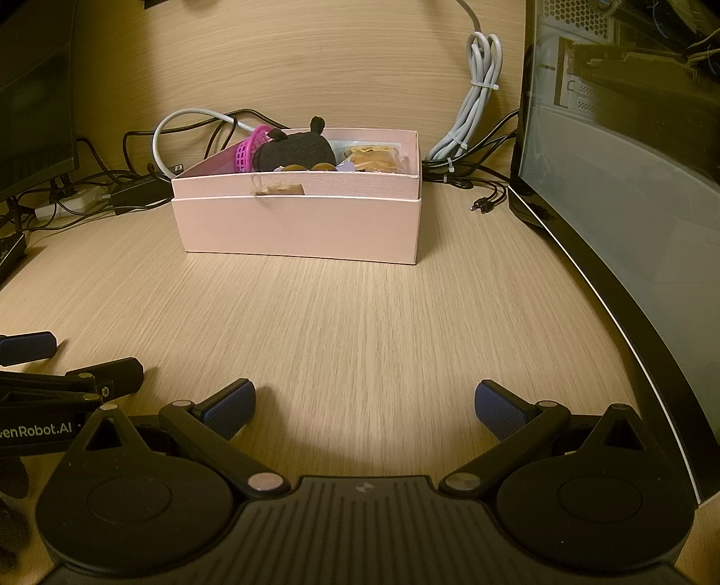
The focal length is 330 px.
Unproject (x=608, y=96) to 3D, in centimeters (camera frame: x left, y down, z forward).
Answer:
(-17.3, -14.5, 16.3)

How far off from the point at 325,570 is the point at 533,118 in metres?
0.39

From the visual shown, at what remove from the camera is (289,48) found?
13.56 inches

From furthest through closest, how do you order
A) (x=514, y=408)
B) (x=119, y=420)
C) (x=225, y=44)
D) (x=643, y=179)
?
(x=225, y=44) → (x=643, y=179) → (x=514, y=408) → (x=119, y=420)

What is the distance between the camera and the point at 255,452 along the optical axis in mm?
134

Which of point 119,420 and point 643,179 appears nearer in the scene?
point 119,420

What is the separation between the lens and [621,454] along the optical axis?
0.05 metres

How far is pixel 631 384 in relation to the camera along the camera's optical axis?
15.2 centimetres

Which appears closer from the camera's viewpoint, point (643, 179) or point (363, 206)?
point (643, 179)

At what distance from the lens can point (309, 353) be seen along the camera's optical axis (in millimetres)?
183

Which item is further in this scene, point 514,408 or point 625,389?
point 625,389

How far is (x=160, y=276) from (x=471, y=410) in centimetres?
25.3

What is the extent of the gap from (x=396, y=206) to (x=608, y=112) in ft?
0.57

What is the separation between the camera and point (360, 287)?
0.23 meters

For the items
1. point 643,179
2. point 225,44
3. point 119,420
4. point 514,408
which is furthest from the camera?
point 225,44

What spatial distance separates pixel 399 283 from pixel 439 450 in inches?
4.90

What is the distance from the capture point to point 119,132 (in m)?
0.40

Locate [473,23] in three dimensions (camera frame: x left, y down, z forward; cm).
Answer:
(-12.6, -32.0, 28.3)

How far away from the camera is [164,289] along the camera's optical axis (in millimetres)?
233

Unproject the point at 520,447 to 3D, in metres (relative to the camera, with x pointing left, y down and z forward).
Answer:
(-0.035, 0.033, 0.066)

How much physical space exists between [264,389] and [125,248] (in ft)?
0.85

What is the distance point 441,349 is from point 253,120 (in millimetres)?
398

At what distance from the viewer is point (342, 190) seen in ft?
0.74
